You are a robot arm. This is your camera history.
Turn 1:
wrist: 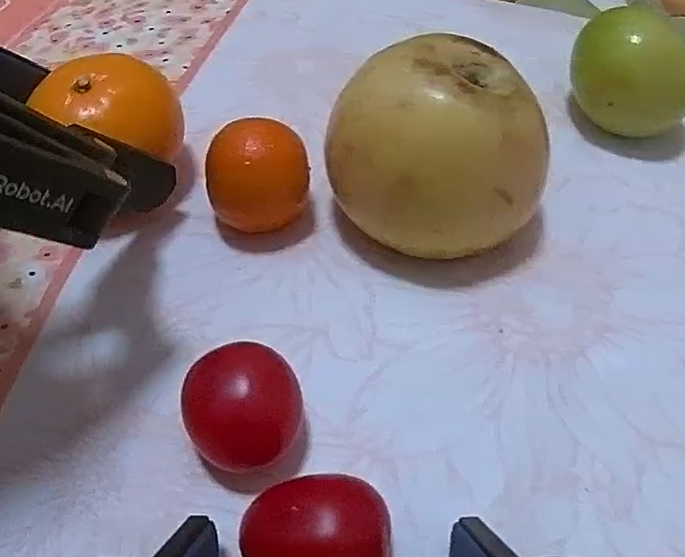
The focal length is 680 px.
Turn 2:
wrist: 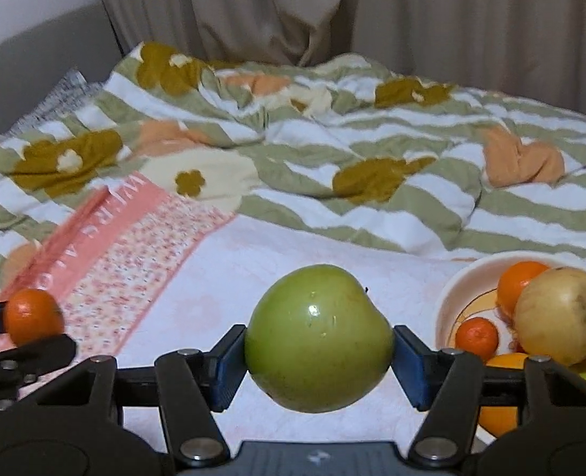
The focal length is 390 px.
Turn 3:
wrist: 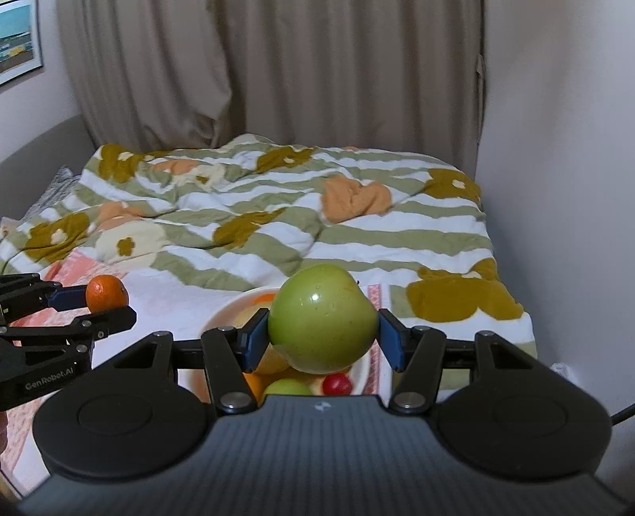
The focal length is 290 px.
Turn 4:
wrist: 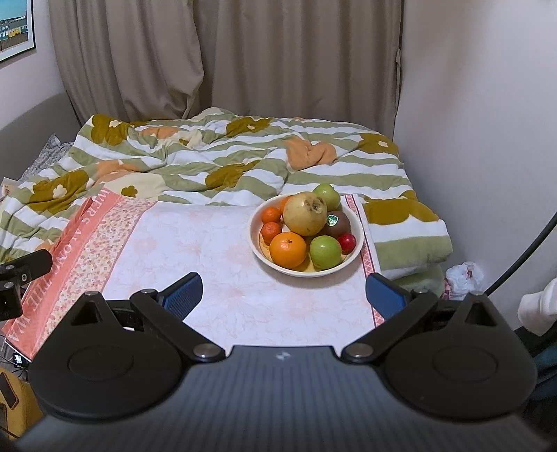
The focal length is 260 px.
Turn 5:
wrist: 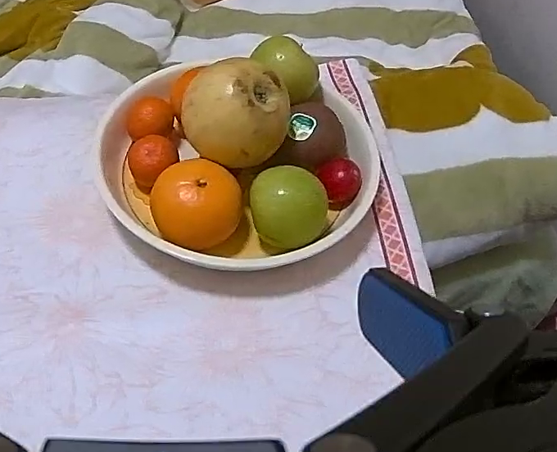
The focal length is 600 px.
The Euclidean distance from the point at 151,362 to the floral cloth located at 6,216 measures 15cm.
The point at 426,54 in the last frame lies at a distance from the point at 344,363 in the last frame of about 62cm.
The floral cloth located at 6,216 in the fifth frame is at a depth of 40cm.
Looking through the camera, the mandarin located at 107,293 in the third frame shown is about 17cm away.
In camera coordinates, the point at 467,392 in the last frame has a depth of 8cm.
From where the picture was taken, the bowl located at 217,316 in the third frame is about 34cm away.
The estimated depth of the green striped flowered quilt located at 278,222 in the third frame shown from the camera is 78cm.
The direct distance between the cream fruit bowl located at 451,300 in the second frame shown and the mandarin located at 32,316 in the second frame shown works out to 30cm.
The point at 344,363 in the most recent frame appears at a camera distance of 37cm.
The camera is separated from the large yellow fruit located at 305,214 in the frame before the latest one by 39cm.
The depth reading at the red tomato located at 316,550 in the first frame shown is 14cm.
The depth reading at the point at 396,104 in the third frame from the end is 119cm.
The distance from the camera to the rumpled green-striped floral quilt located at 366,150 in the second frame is 89cm.
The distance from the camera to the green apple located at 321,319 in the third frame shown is 11cm.
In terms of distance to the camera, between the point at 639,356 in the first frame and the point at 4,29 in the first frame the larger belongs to the point at 4,29 in the first frame.
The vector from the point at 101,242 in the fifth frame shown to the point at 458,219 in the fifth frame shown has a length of 38cm.
